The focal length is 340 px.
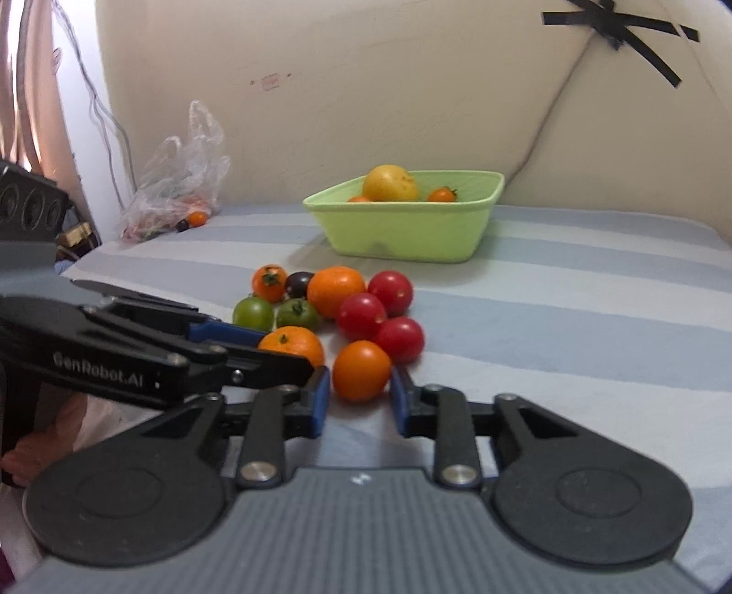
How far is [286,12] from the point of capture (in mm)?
383

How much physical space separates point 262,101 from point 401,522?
23.58 inches

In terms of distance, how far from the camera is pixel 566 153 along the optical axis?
0.35m

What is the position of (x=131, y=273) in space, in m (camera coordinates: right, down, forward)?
(-0.321, -0.029, 0.402)

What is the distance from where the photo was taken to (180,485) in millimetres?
47

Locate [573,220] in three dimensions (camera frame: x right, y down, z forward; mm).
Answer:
(247, -85, 331)

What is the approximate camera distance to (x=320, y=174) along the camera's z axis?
527 mm

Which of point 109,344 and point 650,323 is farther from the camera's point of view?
point 650,323

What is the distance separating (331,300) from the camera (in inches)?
8.34

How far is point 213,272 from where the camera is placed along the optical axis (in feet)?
1.12

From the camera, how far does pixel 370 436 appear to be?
0.14 metres

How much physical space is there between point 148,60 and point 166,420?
0.83m

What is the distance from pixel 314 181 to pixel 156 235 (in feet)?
1.03

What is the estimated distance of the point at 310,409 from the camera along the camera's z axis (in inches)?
3.94

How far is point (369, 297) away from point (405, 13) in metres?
0.40

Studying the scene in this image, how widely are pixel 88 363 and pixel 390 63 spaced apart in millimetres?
469

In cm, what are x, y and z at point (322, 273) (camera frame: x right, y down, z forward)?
(-2.4, -1.4, 22.4)

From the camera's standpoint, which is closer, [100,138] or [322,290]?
[322,290]

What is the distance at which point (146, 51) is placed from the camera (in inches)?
19.98

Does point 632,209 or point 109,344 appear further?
point 632,209

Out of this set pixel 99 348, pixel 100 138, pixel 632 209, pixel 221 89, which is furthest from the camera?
pixel 100 138

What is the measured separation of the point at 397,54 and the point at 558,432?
468 millimetres

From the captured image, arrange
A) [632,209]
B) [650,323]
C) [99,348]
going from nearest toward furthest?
[99,348] → [650,323] → [632,209]
